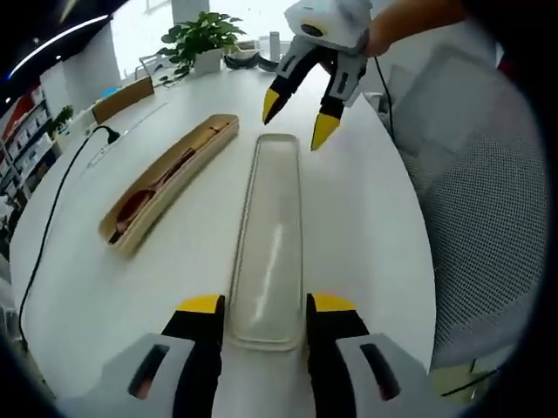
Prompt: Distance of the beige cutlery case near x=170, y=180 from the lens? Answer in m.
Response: Around 0.163 m.

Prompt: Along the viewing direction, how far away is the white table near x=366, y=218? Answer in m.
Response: Depth: 0.161 m.

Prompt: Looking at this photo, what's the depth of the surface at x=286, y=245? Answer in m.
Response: Approximately 0.146 m.

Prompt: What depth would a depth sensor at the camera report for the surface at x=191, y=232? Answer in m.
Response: The depth is 0.152 m.

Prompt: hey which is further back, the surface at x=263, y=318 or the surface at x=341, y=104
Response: The surface at x=341, y=104, it's more distant.

